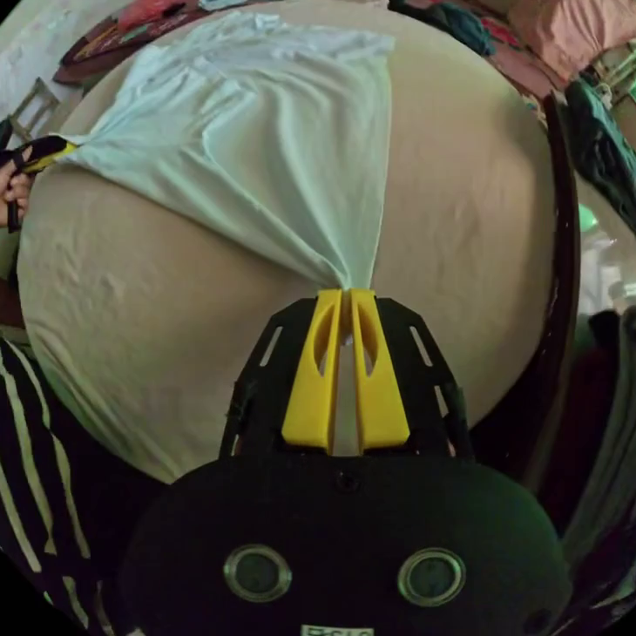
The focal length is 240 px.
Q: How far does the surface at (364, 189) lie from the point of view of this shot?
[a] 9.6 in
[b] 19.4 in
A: [a]
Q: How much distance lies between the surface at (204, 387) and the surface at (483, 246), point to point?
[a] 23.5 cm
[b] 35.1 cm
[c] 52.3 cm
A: [b]
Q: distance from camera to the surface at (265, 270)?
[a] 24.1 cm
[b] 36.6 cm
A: [a]
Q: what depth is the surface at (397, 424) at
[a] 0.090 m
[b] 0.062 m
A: [b]
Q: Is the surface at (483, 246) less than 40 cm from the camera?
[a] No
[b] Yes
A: [b]
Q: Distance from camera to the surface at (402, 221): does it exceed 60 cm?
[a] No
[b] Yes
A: [a]
